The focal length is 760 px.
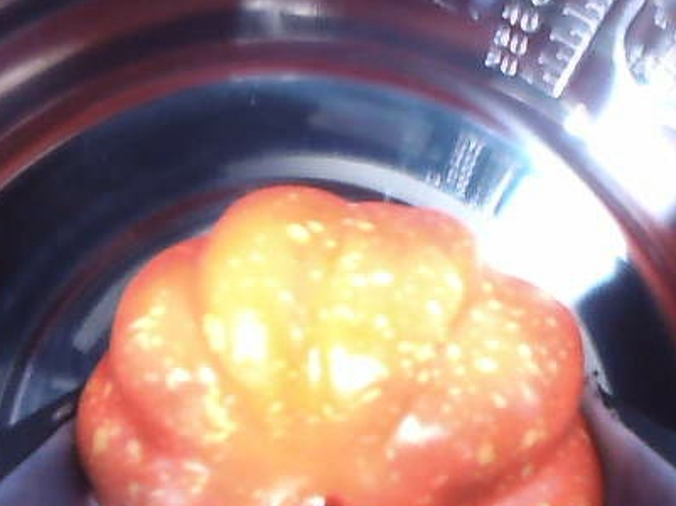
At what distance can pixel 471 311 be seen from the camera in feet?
0.353

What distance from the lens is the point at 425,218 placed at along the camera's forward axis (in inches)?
4.64

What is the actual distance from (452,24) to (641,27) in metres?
0.035

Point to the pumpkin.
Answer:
(338, 427)

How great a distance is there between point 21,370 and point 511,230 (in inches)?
4.54

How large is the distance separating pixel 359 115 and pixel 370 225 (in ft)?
0.209

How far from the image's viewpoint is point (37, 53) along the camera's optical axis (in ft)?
0.473

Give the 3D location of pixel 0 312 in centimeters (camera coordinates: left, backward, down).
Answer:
(7.4, -16.9, 1.3)

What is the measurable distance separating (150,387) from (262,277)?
0.068ft

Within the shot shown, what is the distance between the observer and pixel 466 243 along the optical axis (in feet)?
0.377

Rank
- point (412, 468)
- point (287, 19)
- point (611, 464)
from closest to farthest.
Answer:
point (412, 468)
point (611, 464)
point (287, 19)

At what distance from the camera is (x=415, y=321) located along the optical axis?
10.1 centimetres

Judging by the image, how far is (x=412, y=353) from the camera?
9.9cm

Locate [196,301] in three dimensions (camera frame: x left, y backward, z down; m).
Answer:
(0.020, -0.105, 0.007)

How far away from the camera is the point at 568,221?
0.525 ft

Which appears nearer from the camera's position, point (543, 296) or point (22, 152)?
point (543, 296)

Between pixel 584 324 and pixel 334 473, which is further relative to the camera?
pixel 584 324

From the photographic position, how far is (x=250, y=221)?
0.357ft
